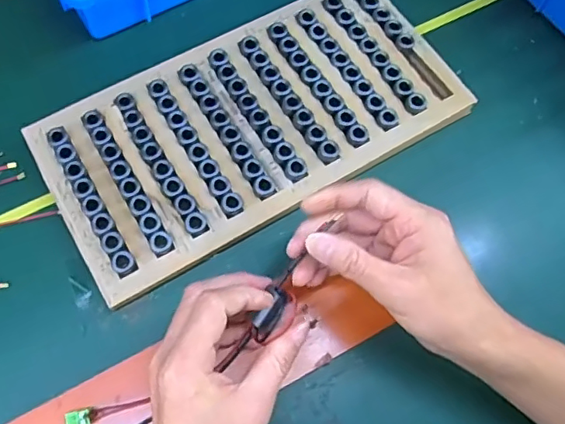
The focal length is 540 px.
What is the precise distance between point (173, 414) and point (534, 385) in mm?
223

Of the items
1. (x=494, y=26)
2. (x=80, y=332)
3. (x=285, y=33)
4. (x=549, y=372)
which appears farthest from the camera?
(x=494, y=26)

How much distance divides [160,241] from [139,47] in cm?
20.7

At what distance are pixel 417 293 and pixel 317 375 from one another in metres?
0.117

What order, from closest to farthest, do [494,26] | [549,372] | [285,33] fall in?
1. [549,372]
2. [285,33]
3. [494,26]

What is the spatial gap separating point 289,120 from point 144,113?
124mm

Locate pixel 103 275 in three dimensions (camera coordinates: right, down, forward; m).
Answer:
(-0.136, 0.048, 0.402)

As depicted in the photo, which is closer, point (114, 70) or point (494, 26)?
point (114, 70)

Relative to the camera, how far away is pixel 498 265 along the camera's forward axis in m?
0.468

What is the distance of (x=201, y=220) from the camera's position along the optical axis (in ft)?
1.369

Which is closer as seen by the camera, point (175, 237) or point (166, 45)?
point (175, 237)

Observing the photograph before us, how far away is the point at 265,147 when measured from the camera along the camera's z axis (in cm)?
45.4

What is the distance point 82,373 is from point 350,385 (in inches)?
7.92

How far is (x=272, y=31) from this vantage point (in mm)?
481

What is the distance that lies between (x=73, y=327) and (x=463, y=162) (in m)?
0.365

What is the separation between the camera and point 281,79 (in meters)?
0.463

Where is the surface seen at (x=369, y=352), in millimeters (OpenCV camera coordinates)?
(64, 106, 423)

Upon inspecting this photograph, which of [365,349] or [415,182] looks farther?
[415,182]

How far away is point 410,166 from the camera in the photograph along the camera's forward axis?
1.623ft

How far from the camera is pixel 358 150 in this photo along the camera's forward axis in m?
0.457

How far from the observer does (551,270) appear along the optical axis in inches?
19.11

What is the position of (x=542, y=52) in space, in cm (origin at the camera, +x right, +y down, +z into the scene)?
(24.9, -15.5, 53.3)

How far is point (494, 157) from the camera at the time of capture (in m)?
0.507
